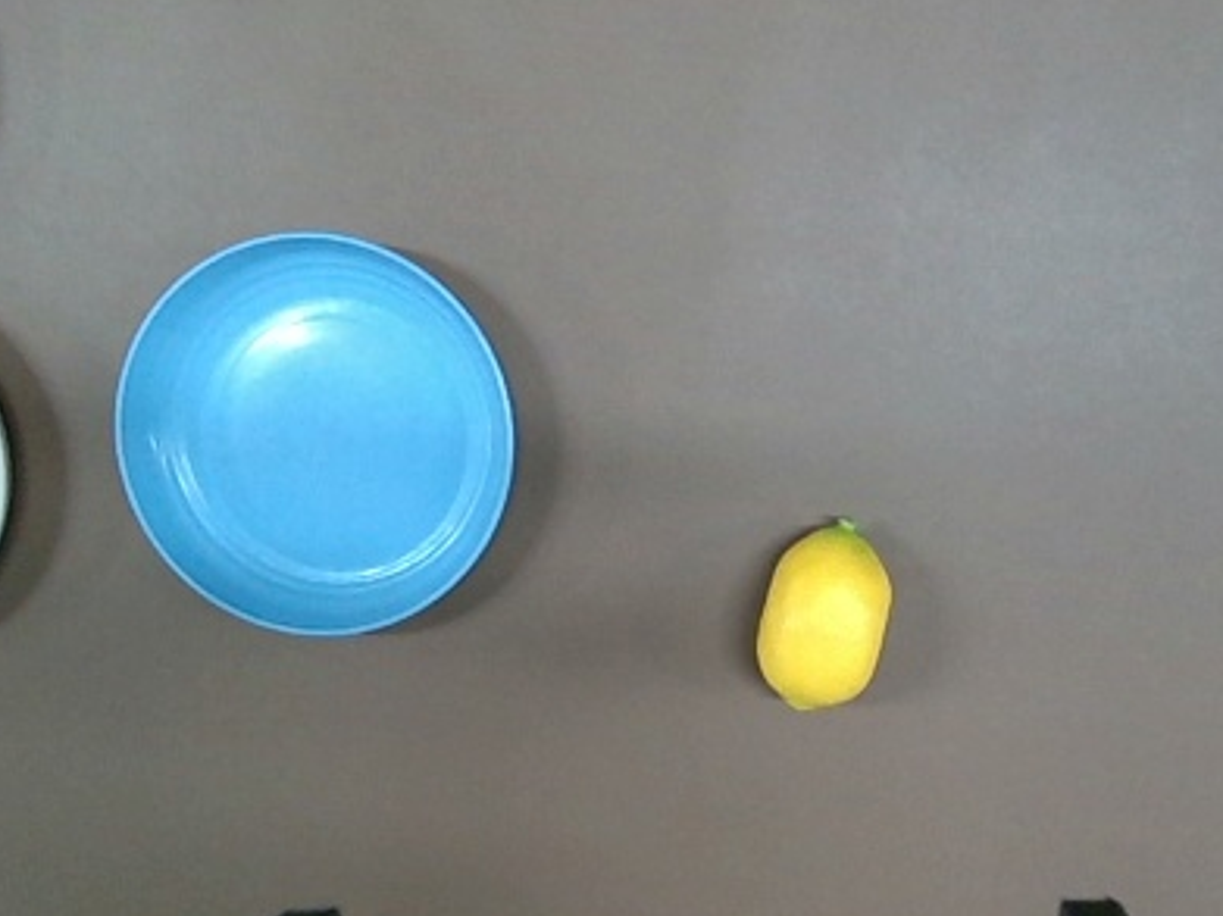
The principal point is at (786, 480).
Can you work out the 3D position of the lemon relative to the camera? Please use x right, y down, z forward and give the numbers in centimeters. (1.7, 6.6, 55.4)
